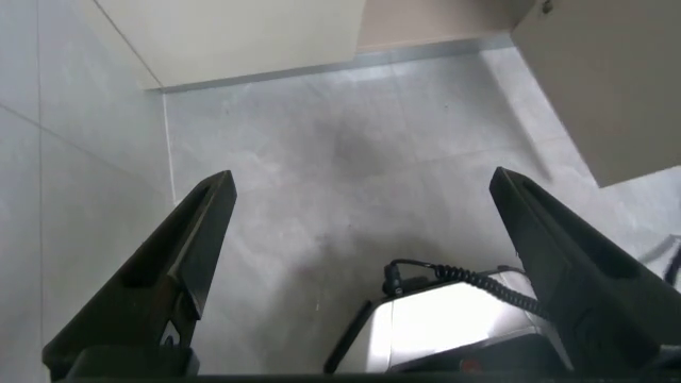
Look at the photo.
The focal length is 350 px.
Input: Could you estimate how far the grey floor at 362,192 is from the camera?
A: 1.691 metres
B: 0.791 metres
Output: B
Input: Checking: how far is the spot at pixel 225,320 from my camera right now?
A: 0.702 metres
B: 1.040 metres
Output: A
Input: How far from the camera would you say the spot at pixel 482,302 is?
A: 0.501 metres
B: 0.929 metres
Output: A
Input: How far is the spot at pixel 175,130 from me, looking through this camera?
A: 0.765 metres
B: 1.512 metres
C: 0.387 metres
D: 0.196 metres
Output: A
Input: Distance from camera to the spot at pixel 662,268 minus distance to the spot at pixel 2,263: what is it?
A: 0.531 metres
B: 1.117 metres
C: 0.252 metres
Output: A
Input: Give me the range from the camera to the spot at pixel 269,184.
A: 0.330 metres
B: 0.505 metres
C: 1.178 metres
D: 0.771 metres
Output: D
Input: camera to the spot at pixel 261,195 distance pls
A: 0.764 metres
B: 1.632 metres
Output: A
Input: Judging from the image, how far is the spot at pixel 175,130 from the grey floor at 362,192?
A: 0.439 metres
B: 0.829 metres
Output: A
